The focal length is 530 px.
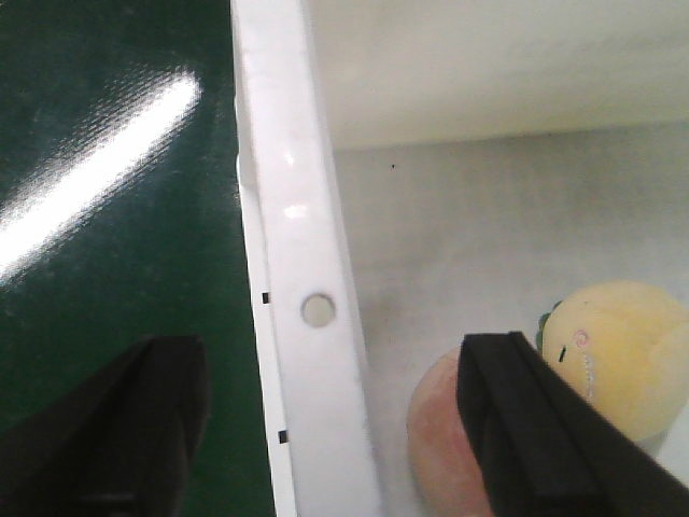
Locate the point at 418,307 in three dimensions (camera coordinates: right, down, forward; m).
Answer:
(0.054, 0.046, 0.336)

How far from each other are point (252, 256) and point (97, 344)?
98 mm

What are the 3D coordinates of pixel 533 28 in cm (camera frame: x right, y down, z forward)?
(9.4, -9.7, 25.1)

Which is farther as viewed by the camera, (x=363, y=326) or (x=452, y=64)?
(x=363, y=326)

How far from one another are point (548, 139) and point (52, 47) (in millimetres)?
340

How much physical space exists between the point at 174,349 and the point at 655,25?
276 millimetres

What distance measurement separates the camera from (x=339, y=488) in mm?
89

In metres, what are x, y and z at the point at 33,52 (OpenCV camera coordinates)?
(-0.192, -0.118, 0.343)

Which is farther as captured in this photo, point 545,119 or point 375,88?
point 545,119

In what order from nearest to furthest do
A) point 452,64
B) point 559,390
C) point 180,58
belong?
1. point 559,390
2. point 452,64
3. point 180,58

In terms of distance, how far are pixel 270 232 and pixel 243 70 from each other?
36mm

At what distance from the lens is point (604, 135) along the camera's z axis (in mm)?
386

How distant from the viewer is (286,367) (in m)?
0.09

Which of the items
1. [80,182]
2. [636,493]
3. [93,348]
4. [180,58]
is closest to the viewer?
[636,493]

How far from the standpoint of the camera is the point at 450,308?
340 millimetres

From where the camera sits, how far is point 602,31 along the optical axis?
0.26 m

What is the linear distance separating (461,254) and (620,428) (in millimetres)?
131

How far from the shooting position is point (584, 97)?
13.08 inches

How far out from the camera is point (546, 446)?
0.08 m

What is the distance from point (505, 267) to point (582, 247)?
59 mm

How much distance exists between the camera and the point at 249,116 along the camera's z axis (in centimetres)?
10.8

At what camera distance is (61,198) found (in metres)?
0.32
